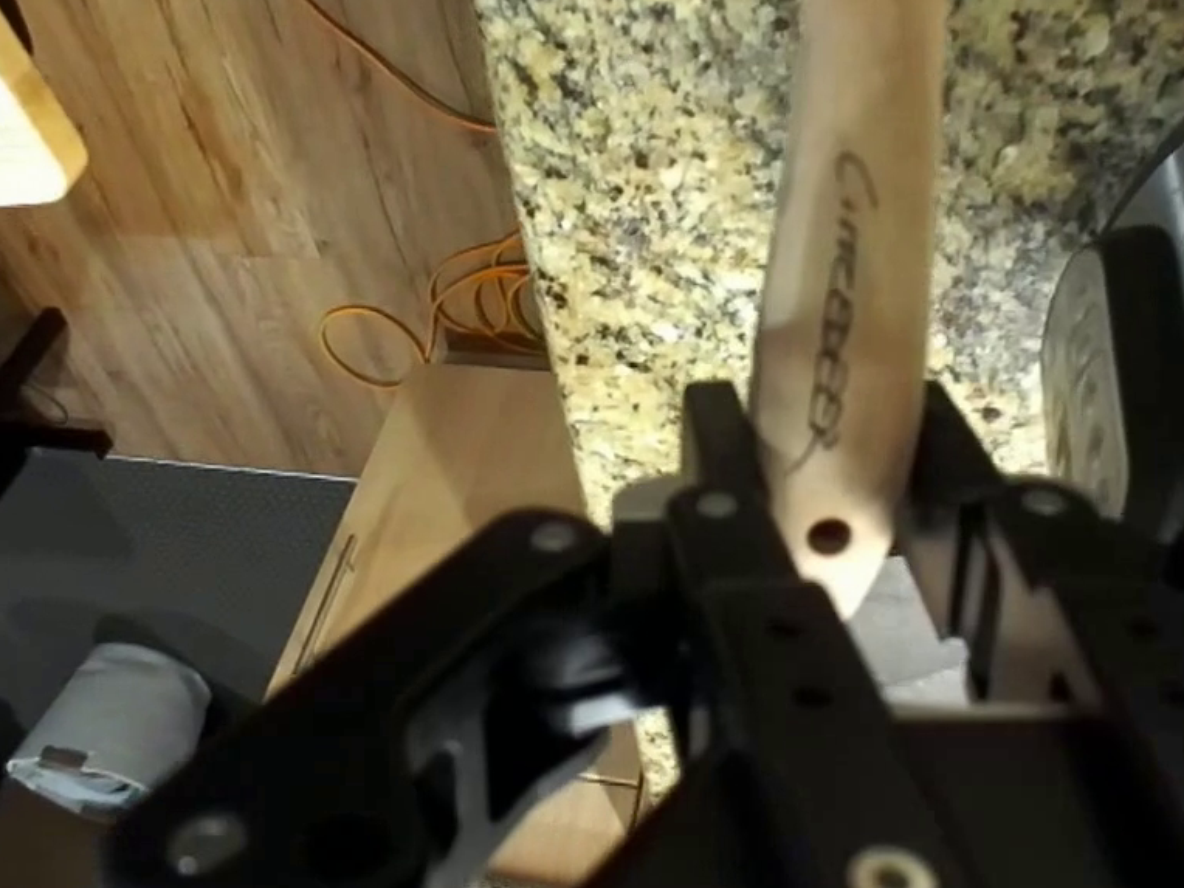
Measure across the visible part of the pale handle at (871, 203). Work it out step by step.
Real size ≈ 2.0 cm
Opposite edges: (781, 195), (936, 209)
Size in pixels = √((936 - 781)² + (209 - 195)²) = 156 px
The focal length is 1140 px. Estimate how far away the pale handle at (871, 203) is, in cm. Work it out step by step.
Distance from the camera = focal length × real size / size in pixels = 1140 × 2.0 / 156 = 14.6 cm
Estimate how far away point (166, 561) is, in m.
2.659
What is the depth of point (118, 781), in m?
2.885
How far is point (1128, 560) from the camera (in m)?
0.120
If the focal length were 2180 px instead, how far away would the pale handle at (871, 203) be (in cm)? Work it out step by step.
Distance from the camera = focal length × real size / size in pixels = 2180 × 2.0 / 156 = 27.9 cm
